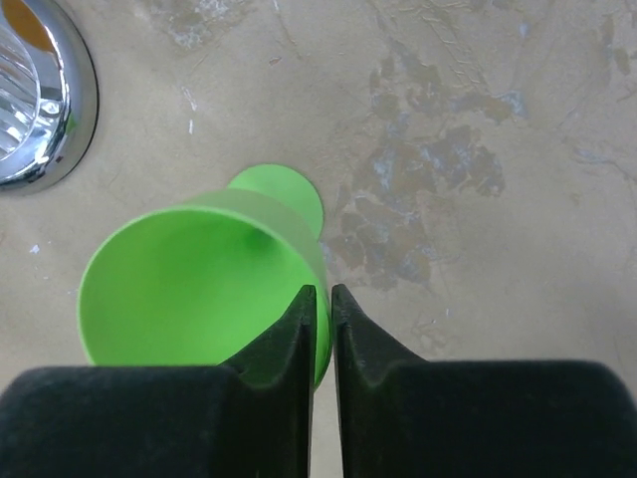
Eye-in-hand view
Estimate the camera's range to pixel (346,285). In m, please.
0.300 metres.
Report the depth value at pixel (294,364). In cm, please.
7.7 centimetres.
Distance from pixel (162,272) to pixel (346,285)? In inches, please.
6.4 inches.
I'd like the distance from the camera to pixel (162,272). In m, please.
0.163 metres.
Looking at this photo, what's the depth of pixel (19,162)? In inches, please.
10.3 inches.
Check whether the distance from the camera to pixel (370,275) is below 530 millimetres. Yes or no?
Yes.
